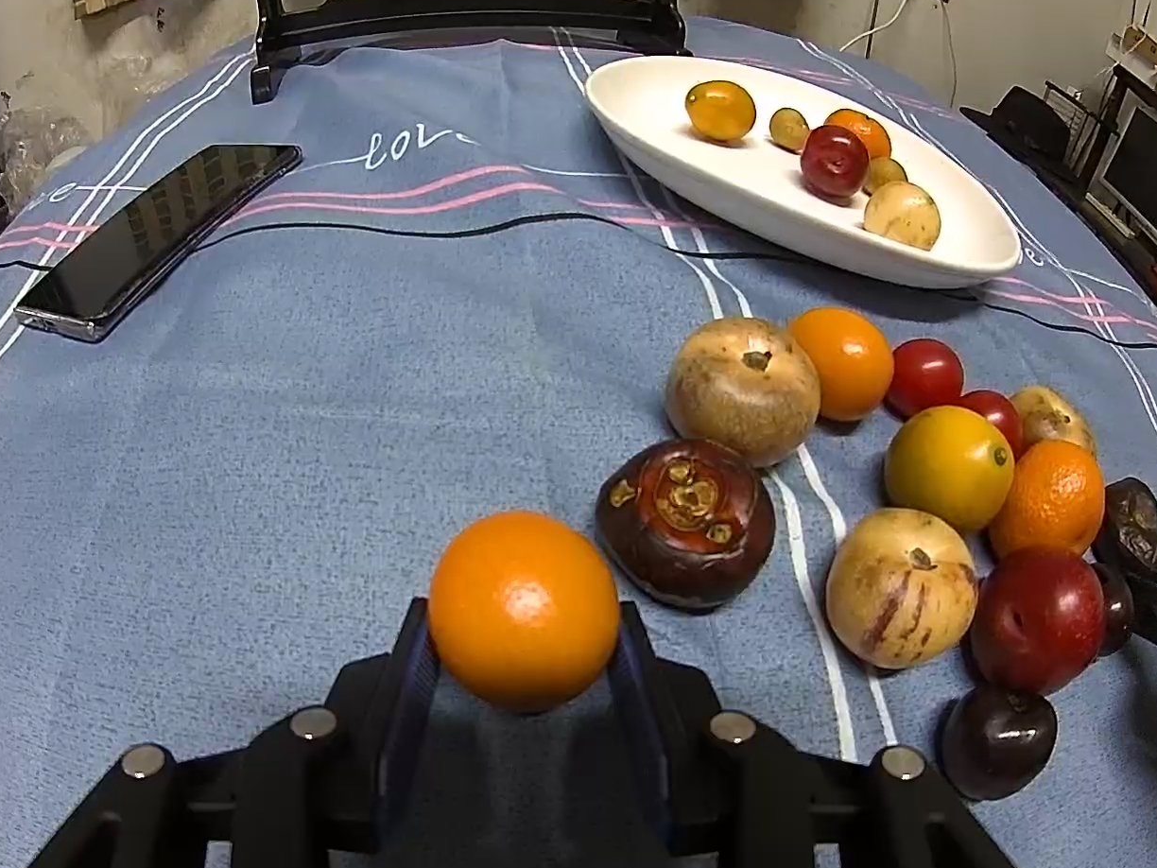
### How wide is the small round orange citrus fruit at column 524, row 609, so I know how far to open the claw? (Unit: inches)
Roughly 1.4 inches.

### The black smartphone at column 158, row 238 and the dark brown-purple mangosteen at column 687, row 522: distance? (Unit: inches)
Roughly 9.6 inches.

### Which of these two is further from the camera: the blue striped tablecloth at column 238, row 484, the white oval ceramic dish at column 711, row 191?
The white oval ceramic dish.

